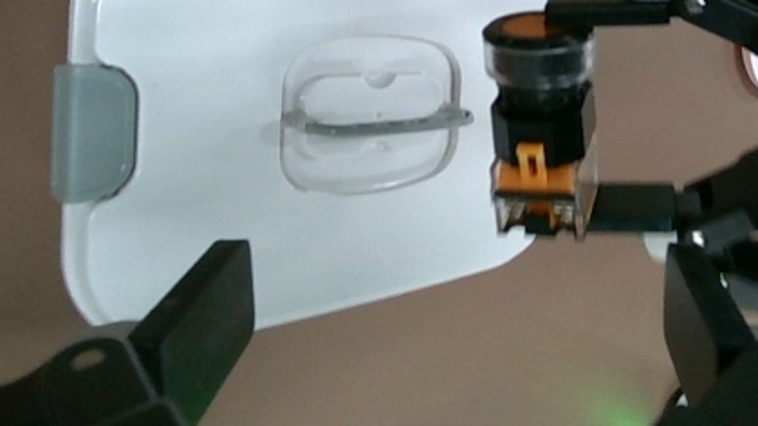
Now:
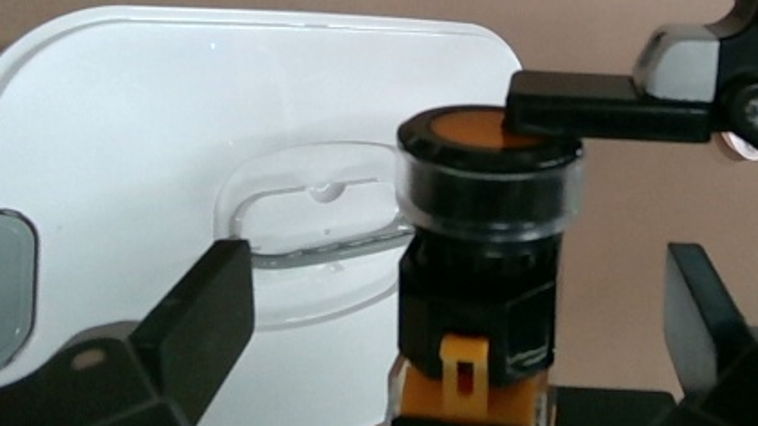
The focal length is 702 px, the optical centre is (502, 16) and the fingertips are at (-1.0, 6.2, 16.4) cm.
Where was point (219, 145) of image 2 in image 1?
[287, 28]
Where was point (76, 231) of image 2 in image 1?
[169, 90]
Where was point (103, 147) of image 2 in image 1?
[191, 20]
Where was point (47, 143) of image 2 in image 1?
[145, 13]
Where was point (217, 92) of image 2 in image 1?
out of view
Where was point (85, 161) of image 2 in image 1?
[176, 31]
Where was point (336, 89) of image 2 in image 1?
out of view
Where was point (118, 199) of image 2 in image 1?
[203, 66]
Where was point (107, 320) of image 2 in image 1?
[198, 167]
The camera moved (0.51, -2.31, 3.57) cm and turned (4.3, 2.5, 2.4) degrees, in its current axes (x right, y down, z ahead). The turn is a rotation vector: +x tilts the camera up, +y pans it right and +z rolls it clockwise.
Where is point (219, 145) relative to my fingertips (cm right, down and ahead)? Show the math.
In image 1: (287, 28)
Lens distortion: small
With the camera's turn undone = (287, 28) rotated by (-4.3, -2.5, -2.4) degrees = (254, 91)
Disparity in y = 91 - 145 = -54 px
Pixels from centre = 91 - 16 = 75 px
Depth = (focal length × move down - pixels from centre × move ahead) / disparity = (702 × (-2.31) - 75 × 3.57) / (-54) = (-1621.62 - 267.75) / (-54) = -1889.37 / (-54) = 35.0 cm
Right of the camera = (x - centre x) × depth / focal length = (219 - 502) × 35.0 / 702 = -14.1 cm
Down from the camera = (y - centre y) × depth / focal length = (145 - 16) × 35.0 / 702 = 6.4 cm
From the fingertips = (right, down, depth) - fingertips = (-14.1, 6.4, 35.0) - (-1.0, 6.2, 16.4) = (-13.1, 0.2, 18.6) cm
If I closed now, would that point be between the fingertips? no
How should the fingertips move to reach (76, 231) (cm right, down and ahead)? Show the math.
In image 1: (169, 90)
Lens distortion: small
With the camera's turn undone = (169, 90) rotated by (-4.3, -2.5, -2.4) degrees = (131, 161)
Disparity in y = 161 - 231 = -70 px
Pixels from centre = 161 - 16 = 145 px
Depth = (focal length × move down - pixels from centre × move ahead) / disparity = (702 × (-2.31) - 145 × 3.57) / (-70) = (-1621.62 - 517.65) / (-70) = -2139.27 / (-70) = 30.6 cm
Right of the camera ≈ -18.8 cm
Down from the camera ≈ 9.5 cm
From the fingertips = (right, down, depth) - fingertips = (-18.8, 9.5, 30.6) - (-1.0, 6.2, 16.4) = (-17.8, 3.3, 14.2) cm
If I closed now, would that point be between the fingertips? no
